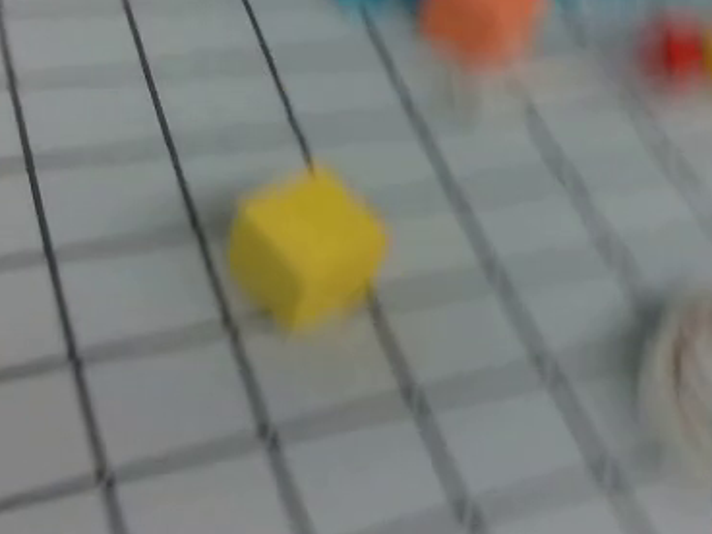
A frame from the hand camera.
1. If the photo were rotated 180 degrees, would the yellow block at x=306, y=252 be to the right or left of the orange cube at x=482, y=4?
right
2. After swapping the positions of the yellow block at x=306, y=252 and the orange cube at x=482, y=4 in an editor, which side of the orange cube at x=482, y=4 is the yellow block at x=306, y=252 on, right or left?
right
